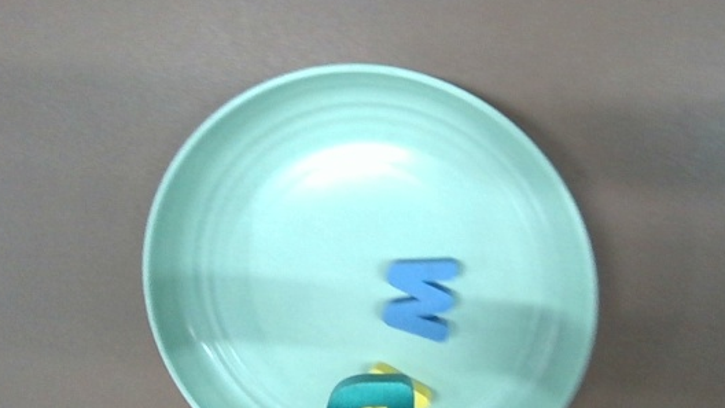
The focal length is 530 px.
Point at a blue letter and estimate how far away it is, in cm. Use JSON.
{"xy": [420, 297], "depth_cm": 24.5}
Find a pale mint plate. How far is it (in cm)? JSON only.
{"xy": [235, 242], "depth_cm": 25.2}
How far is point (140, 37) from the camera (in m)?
0.239
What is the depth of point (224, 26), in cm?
23.3
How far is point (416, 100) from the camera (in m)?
0.214
